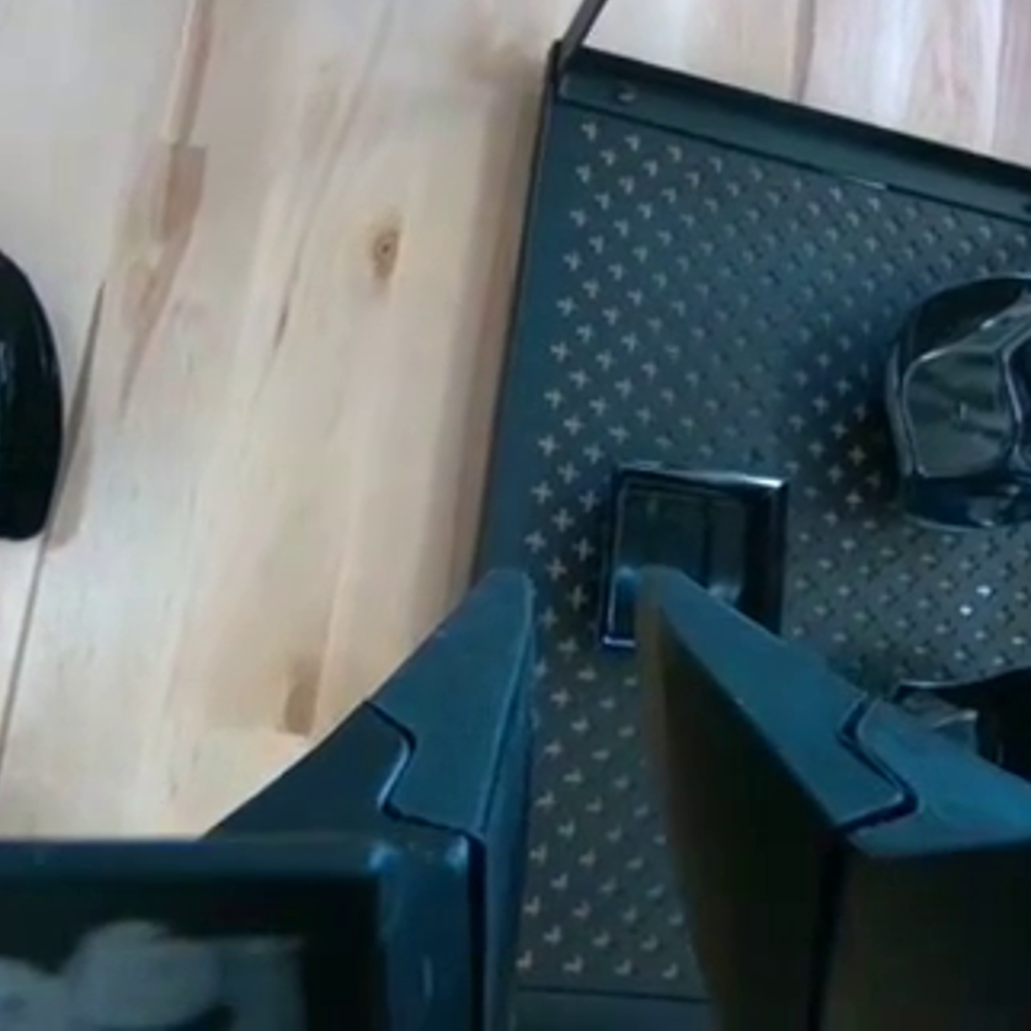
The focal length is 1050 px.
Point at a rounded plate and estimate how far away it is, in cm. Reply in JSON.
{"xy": [994, 398], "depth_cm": 36.2}
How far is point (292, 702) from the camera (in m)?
0.314
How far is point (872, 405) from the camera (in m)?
0.372
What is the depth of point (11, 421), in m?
0.283
